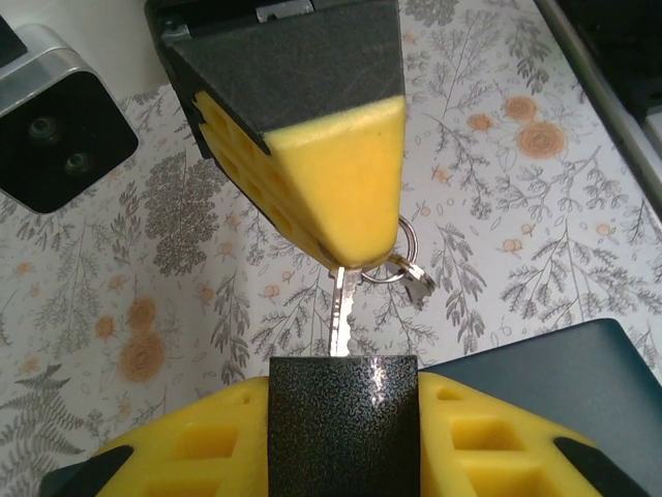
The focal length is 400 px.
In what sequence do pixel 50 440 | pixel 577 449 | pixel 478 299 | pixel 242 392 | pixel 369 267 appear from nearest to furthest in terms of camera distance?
pixel 577 449 → pixel 242 392 → pixel 369 267 → pixel 478 299 → pixel 50 440

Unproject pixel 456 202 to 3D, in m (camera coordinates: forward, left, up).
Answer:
(0.346, -0.105, 0.040)

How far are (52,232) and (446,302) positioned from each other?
43.2 centimetres

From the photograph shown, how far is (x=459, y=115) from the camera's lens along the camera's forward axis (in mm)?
385

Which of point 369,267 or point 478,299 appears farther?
point 478,299

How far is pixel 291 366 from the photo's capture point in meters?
0.083

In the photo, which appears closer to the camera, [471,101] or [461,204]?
[461,204]

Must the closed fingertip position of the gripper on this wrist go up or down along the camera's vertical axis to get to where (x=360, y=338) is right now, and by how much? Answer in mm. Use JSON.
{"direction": "down", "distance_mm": 35}

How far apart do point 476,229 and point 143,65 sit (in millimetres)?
272

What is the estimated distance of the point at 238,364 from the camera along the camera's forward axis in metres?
0.330

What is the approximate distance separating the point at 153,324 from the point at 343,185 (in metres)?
0.330

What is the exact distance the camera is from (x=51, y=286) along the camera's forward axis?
41.5 cm

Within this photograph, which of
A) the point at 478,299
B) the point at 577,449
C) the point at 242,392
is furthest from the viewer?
the point at 478,299

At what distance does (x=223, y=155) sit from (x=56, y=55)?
49 millimetres

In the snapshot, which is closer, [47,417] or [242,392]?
[242,392]

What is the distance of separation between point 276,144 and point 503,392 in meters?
0.082

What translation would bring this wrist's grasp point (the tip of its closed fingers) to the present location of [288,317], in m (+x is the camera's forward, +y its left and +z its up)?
(0.244, 0.041, -0.023)

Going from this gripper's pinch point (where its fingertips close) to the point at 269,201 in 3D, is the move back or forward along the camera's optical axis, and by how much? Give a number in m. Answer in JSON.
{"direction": "forward", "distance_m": 0.022}

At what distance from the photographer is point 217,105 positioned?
98 millimetres

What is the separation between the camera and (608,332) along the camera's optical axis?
100mm

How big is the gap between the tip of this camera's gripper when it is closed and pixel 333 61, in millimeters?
79

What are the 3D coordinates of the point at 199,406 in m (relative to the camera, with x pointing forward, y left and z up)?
(0.078, 0.026, -0.030)

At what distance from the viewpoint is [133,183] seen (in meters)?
0.452

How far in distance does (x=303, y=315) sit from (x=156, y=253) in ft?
0.567

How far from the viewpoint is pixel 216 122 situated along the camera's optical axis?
10.8 centimetres

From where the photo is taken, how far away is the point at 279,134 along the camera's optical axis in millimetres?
87

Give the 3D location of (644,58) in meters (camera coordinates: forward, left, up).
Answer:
(0.353, -0.274, 0.168)
